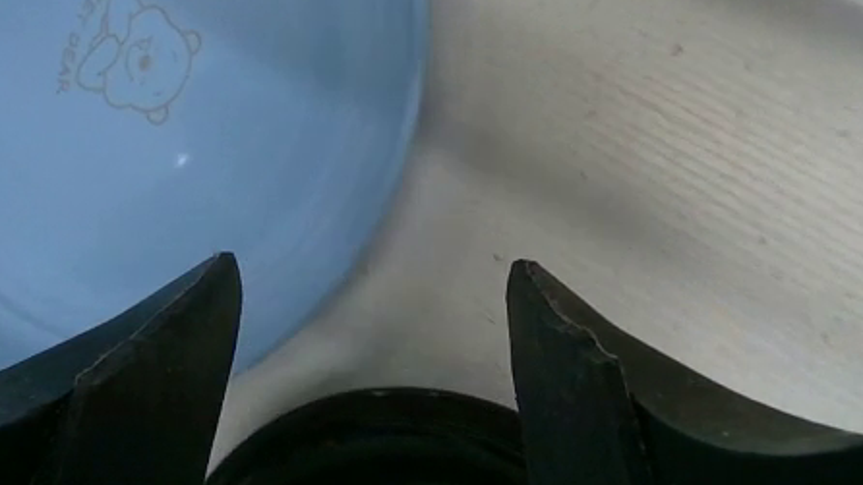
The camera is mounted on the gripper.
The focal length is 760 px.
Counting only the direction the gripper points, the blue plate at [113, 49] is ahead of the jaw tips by 9.8 centimetres.
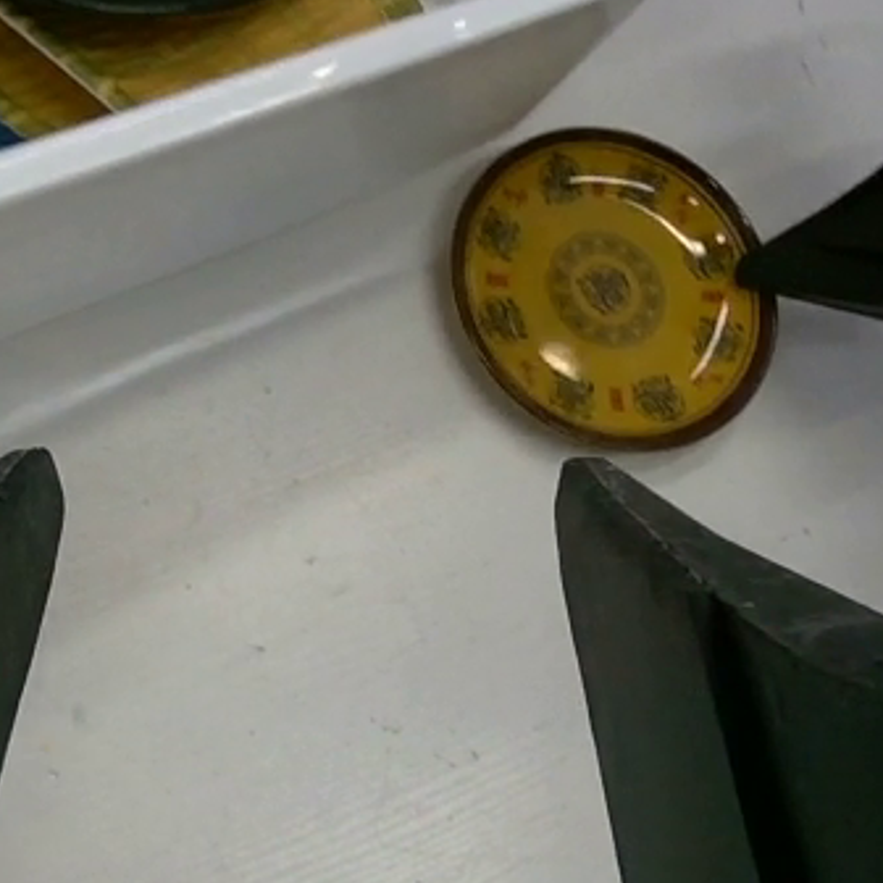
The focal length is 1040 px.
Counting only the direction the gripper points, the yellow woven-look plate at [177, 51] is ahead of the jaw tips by 22.5 centimetres.
